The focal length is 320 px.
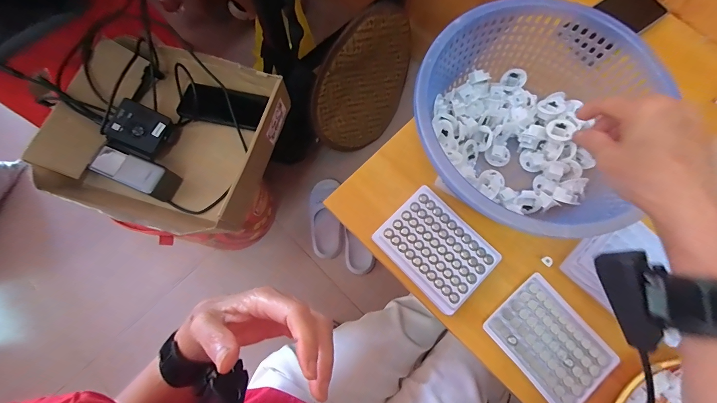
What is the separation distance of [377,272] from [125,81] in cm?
69.6

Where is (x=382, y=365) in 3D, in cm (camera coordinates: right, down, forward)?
(4.0, 26.6, 51.2)

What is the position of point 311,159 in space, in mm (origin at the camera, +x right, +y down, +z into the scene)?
(-137, -124, 925)

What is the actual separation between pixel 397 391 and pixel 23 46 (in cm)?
81.2

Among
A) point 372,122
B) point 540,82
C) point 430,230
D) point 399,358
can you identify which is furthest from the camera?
point 372,122

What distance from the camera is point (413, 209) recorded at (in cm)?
38.7

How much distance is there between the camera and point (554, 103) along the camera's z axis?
413 millimetres

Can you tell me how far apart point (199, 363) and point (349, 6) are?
1007 millimetres

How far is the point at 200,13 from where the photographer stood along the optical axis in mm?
1041

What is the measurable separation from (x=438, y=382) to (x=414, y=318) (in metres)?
0.101

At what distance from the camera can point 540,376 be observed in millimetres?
357

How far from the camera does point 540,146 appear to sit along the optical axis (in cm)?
41.9

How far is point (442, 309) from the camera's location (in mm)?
368

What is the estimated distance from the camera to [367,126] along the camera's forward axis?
0.944m

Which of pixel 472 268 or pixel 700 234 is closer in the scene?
pixel 700 234

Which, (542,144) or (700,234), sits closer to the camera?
(700,234)

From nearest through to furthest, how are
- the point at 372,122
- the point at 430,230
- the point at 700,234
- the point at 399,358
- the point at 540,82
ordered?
the point at 700,234 < the point at 430,230 < the point at 540,82 < the point at 399,358 < the point at 372,122

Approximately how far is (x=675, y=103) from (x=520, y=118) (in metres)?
0.193

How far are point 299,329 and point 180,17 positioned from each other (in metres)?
1.182

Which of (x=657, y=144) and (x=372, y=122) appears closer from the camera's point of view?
(x=657, y=144)

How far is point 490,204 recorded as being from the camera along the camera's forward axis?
323 millimetres

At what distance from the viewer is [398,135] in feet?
1.425

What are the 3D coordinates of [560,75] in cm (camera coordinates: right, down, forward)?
(27.2, -17.0, 42.6)
